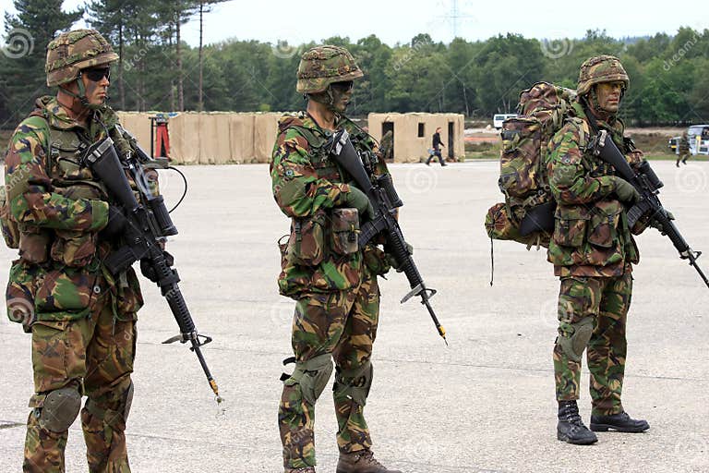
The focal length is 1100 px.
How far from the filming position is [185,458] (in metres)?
5.43

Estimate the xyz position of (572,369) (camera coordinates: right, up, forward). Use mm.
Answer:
(1167, -708, 5879)

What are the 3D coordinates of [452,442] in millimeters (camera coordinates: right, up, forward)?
(512, -1069, 5723)

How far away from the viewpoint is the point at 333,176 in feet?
16.5

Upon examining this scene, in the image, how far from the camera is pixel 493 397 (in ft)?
21.8

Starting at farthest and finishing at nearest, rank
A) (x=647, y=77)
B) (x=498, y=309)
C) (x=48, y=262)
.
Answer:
(x=647, y=77), (x=498, y=309), (x=48, y=262)

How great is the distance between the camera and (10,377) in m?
7.14

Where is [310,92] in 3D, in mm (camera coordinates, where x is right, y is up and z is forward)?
(-201, 656, 5027)

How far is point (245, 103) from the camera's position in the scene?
77375 mm

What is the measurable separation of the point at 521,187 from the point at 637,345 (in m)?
2.72

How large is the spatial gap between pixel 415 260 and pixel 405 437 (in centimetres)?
692

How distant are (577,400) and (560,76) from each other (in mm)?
61291

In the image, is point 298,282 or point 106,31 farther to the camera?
point 106,31

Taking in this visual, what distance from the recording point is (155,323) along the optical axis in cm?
902

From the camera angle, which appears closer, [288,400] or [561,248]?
[288,400]

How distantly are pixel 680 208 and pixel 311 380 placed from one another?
16230mm

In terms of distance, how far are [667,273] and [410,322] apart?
400 centimetres

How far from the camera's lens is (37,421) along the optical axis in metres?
4.36

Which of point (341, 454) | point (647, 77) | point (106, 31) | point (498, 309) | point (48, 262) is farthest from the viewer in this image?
point (647, 77)

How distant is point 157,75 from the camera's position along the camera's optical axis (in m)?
60.8

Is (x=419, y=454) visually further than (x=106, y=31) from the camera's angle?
No

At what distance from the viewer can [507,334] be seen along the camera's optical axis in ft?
28.0

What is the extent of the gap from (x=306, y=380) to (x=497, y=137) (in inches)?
2556
